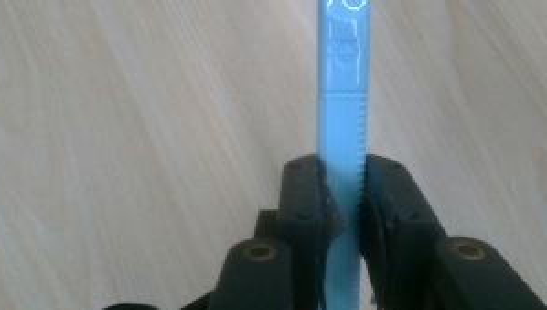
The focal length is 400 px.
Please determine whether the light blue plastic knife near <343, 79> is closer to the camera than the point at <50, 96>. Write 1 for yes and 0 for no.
1
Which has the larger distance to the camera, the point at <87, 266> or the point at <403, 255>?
The point at <87, 266>.
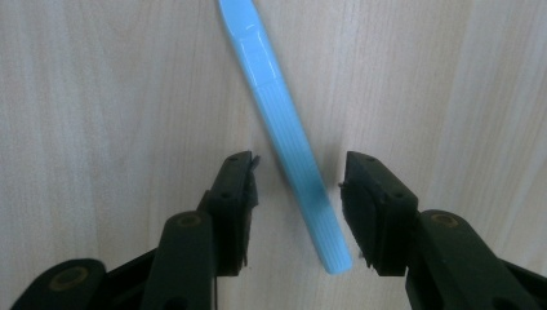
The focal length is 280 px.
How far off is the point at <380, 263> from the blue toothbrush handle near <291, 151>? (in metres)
Roughly 0.050 meters.
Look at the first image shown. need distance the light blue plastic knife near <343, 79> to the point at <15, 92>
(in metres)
Roughly 0.161 meters.
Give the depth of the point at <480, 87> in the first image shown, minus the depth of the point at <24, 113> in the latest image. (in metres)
0.063 meters.
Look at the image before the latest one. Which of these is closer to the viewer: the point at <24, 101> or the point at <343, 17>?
The point at <343, 17>.
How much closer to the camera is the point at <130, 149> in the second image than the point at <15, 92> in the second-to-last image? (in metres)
0.070 meters.
